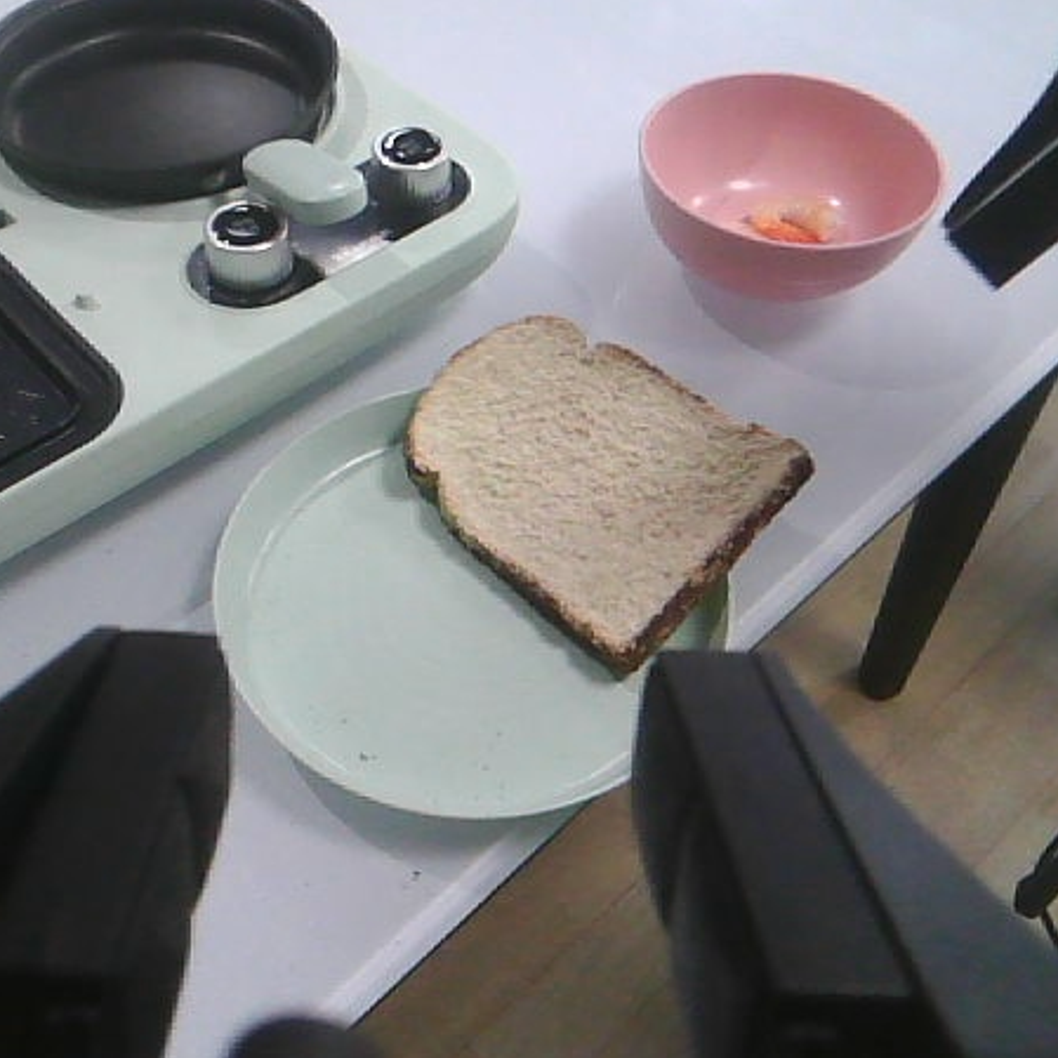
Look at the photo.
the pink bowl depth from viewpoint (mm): 580
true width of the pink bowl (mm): 128
